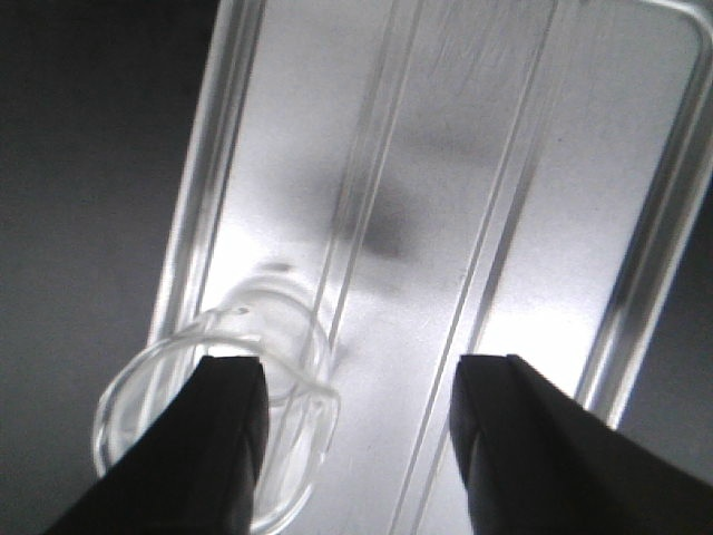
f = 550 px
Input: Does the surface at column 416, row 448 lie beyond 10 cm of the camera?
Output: yes
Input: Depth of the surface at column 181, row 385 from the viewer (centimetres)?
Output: 19 cm or so.
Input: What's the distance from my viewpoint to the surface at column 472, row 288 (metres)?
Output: It's about 0.18 m away.
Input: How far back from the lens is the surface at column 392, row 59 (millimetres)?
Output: Its depth is about 171 mm.
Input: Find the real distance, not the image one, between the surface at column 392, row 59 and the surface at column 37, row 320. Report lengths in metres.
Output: It's about 0.15 m.
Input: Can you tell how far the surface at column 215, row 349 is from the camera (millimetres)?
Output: That's 185 mm.
